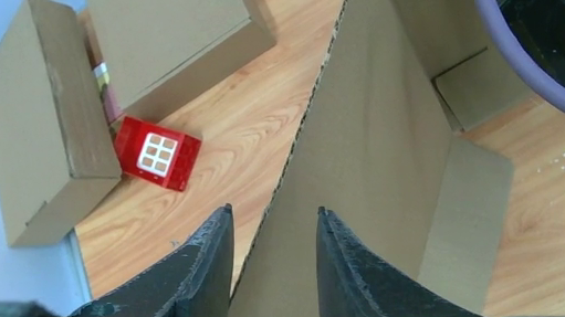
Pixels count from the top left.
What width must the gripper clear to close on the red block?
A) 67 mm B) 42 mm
A

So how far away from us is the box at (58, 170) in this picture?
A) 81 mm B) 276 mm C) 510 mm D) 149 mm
C

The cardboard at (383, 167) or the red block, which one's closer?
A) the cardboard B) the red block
A

